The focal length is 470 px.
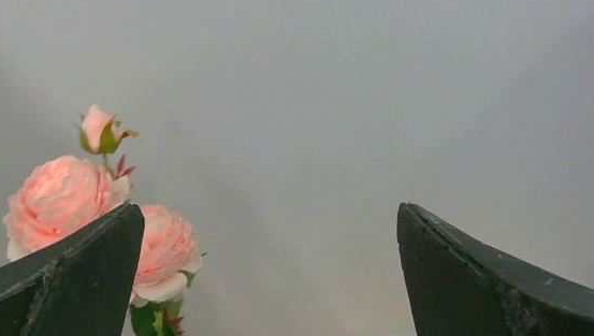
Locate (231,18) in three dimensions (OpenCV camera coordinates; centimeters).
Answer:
(-5.7, -12.8, 39.1)

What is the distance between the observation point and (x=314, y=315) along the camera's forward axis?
61.1 cm

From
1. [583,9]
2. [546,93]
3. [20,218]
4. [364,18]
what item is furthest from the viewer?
[546,93]

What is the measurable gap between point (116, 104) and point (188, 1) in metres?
0.115

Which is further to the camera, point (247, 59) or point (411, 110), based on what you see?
point (411, 110)

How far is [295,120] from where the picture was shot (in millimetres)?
454

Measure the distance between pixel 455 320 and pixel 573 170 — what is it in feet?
1.733

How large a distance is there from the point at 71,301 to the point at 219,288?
1.580ft

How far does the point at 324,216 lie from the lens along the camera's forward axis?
1.722 feet

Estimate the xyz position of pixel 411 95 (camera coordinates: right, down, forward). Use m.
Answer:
(0.111, -0.072, 0.460)

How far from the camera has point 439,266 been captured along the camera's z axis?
0.373ft

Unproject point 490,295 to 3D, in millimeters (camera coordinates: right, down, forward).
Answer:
(36, 24, 89)

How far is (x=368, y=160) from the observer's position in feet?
1.617

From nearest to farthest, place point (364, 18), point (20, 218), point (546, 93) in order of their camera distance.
point (20, 218)
point (364, 18)
point (546, 93)

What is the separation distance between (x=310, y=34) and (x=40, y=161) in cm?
28.1

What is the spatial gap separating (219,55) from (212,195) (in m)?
0.154

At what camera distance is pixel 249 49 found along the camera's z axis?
40.8cm

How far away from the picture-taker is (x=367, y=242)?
0.556 meters

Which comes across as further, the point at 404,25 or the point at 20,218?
the point at 404,25

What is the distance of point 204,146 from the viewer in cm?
45.2

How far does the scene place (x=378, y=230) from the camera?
549mm

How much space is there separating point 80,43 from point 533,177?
49.7 centimetres

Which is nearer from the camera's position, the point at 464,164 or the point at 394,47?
the point at 394,47
